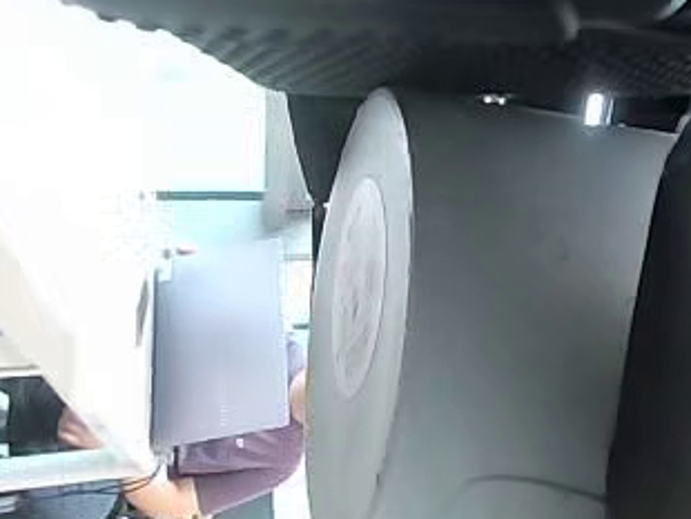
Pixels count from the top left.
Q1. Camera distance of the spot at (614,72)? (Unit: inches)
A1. Looks like 2.8 inches.

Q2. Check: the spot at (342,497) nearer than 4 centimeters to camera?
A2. nope

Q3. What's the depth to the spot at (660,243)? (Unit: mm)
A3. I'd say 58 millimeters.

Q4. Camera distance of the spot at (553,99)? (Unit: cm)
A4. 8.3 centimeters from the camera.

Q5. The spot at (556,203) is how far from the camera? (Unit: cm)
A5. It's 7.0 centimeters away.

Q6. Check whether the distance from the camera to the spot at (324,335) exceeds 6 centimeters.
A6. yep

